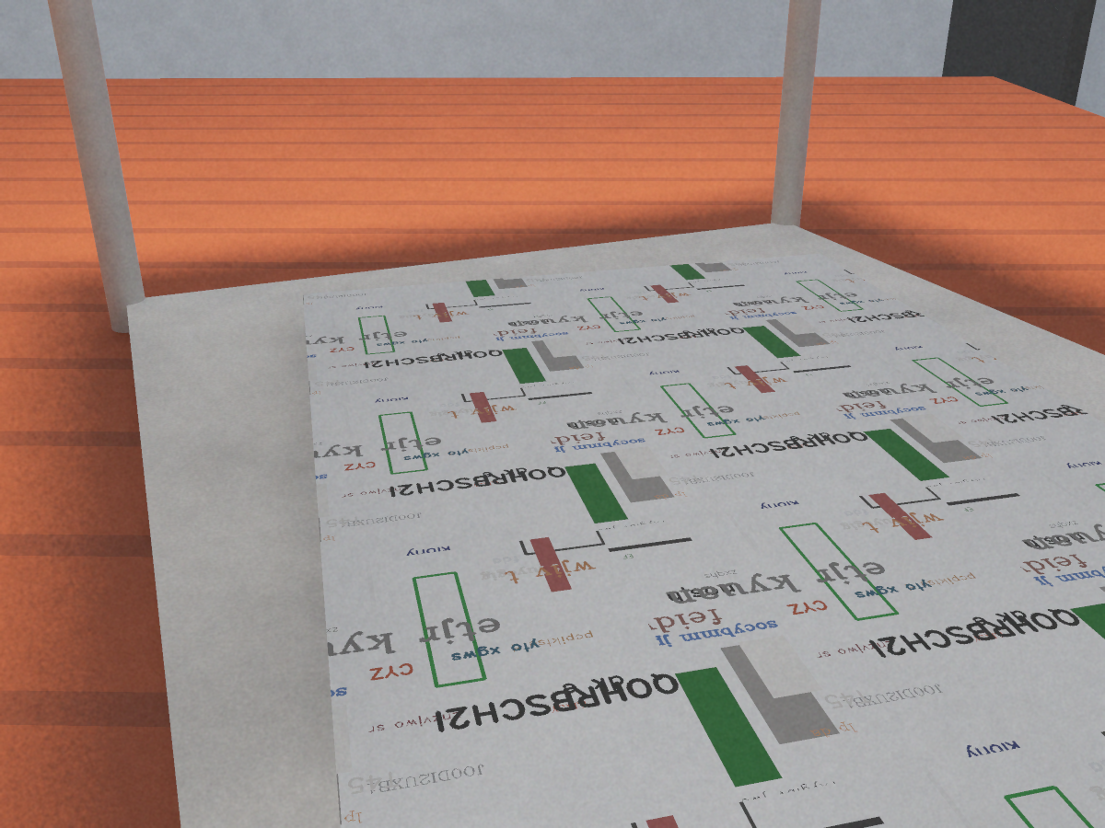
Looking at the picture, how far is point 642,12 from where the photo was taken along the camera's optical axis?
2913 millimetres

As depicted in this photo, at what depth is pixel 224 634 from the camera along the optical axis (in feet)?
0.572

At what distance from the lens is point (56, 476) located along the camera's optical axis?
24.6 centimetres

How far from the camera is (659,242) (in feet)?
1.276

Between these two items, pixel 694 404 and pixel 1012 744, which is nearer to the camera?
pixel 1012 744

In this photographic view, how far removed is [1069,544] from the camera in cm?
18.0

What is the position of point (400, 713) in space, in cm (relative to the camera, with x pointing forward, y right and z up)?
(14.2, -2.1, -4.1)

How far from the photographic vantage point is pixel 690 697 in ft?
0.475

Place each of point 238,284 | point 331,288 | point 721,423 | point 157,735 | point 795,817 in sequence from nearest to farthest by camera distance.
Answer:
1. point 795,817
2. point 157,735
3. point 721,423
4. point 331,288
5. point 238,284

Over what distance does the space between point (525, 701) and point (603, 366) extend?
0.122 m

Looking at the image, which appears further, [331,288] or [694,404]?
[331,288]

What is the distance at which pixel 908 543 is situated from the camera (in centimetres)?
18.1

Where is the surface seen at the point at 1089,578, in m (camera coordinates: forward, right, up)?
(0.171, 0.088, -0.027)

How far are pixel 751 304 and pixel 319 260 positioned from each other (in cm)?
18.5

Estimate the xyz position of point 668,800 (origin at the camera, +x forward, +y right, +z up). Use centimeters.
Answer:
(12.8, 1.4, -4.8)

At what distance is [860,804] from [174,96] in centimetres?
81.0

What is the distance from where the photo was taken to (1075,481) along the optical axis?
0.658ft

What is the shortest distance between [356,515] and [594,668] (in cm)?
6.0

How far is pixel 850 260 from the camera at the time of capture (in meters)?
0.366

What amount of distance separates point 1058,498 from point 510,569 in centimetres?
10.4

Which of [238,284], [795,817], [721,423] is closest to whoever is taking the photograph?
[795,817]

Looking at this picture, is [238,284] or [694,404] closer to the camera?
[694,404]

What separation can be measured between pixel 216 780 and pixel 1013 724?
0.109m
